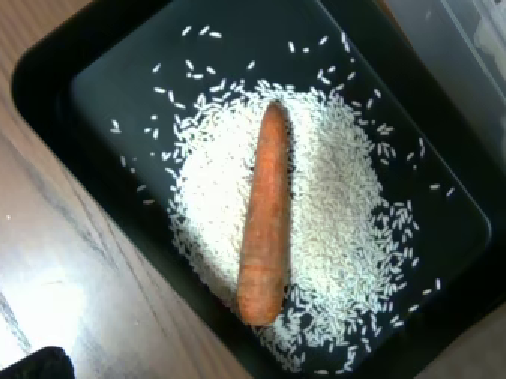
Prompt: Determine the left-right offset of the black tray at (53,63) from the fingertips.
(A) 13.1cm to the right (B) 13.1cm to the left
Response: (B) 13.1cm to the left

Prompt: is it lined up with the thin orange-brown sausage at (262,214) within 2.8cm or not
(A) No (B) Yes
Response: (A) No

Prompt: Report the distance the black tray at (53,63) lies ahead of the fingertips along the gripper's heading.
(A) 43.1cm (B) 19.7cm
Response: (B) 19.7cm

